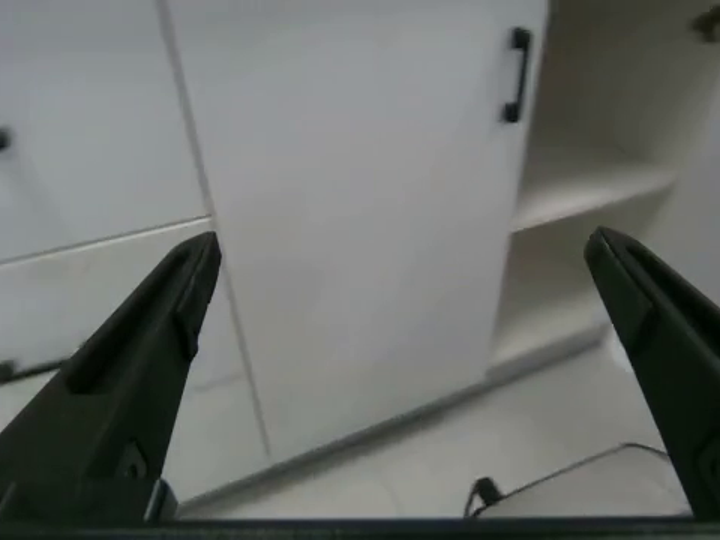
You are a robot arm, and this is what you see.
Query: Estimate how far from the lens the spot at x=573, y=230 is. A rough figure will do. Answer in a sentence.
Result: The depth is 104 cm.
Query: Estimate how far from the lens the spot at x=435, y=266 is. A rough figure will do. Answer in a sentence.
Result: The depth is 65 cm.
Query: Estimate how far from the lens the spot at x=510, y=407 is. A rough figure will do. Answer in a sentence.
Result: The depth is 91 cm.
Query: Estimate how far from the lens the spot at x=228, y=414 is. A rough figure will do. Answer in a sentence.
Result: The depth is 65 cm.
Query: Estimate how far from the lens the spot at x=561, y=315 is. A rough figure will do. Answer in a sentence.
Result: The depth is 92 cm.
Query: Estimate how far from the lens the spot at x=99, y=81 is. A rough figure will do. Answer in a sentence.
Result: The depth is 40 cm.
